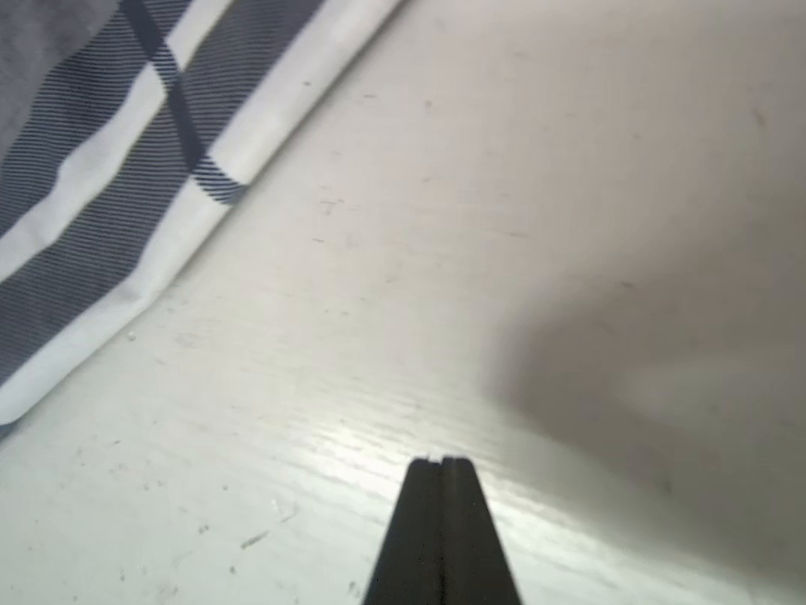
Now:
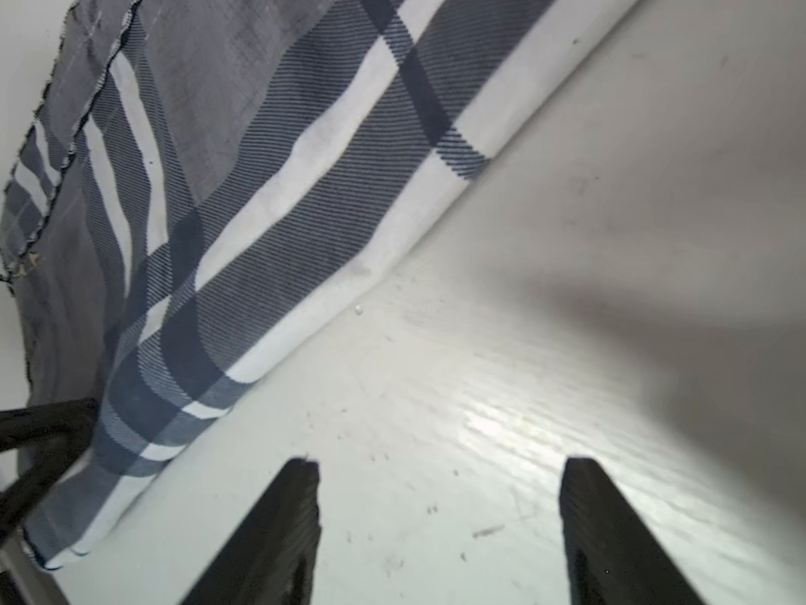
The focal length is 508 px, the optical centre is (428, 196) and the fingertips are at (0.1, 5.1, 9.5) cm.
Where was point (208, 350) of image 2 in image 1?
out of view
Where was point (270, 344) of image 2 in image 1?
[27, 379]
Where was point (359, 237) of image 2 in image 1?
[128, 261]
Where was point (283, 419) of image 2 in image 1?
[52, 460]
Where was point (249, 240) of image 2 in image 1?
[10, 269]
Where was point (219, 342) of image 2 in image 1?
out of view
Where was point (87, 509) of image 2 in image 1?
out of view
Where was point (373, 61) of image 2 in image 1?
[142, 86]
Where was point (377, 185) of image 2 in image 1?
[145, 209]
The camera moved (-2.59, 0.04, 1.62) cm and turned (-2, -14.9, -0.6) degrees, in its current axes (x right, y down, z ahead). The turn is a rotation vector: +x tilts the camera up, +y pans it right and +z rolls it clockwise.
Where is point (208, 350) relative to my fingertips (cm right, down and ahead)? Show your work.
In image 1: out of view, so can't triangulate
Depth ≈ 18.6 cm
Right of the camera ≈ -8.1 cm
Down from the camera ≈ 5.3 cm
From the fingertips = (right, down, depth) − fingertips = (-8.1, 5.3, 18.6) − (0.1, 5.1, 9.5) = (-8.2, 0.2, 9.1) cm
Between the fingers? no
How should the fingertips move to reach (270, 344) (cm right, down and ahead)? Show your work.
In image 1: (27, 379)
Lens distortion: small
With the camera's turn undone = (27, 379) rotated by (2, 14.9, 0.6) degrees = (210, 331)
Shift in x = 210 − 270 = -60 px
Pixels from centre = 210 − 428 = -218 px
Depth = (focal length × move right − pixels from centre × move ahead) / shift = (508 × (-2.59) − (-218) × 1.62) / (-60) = (-1315.72 − (-353.16)) / (-60) = -962.56 / (-60) = 16.0 cm
Right of the camera ≈ -5.0 cm
Down from the camera ≈ 4.4 cm
From the fingertips = (right, down, depth) − fingertips = (-5.0, 4.4, 16.0) − (0.1, 5.1, 9.5) = (-5.1, -0.7, 6.5) cm
Between the fingers? no
